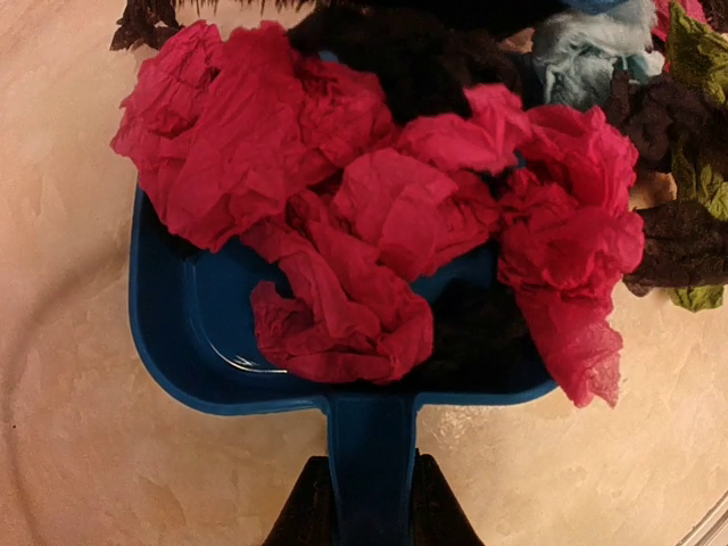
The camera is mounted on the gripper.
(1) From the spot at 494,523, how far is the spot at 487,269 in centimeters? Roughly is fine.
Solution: 8 centimetres
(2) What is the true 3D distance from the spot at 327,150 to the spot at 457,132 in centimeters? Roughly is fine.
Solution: 3 centimetres
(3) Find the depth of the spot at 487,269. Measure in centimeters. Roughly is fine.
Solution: 10 centimetres
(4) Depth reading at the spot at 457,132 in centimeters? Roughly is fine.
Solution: 7 centimetres
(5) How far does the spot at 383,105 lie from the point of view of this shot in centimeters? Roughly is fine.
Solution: 8 centimetres
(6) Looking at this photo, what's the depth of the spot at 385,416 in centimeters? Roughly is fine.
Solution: 8 centimetres
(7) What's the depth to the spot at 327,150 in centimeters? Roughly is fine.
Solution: 8 centimetres
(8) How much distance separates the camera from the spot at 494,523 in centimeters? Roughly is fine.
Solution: 11 centimetres
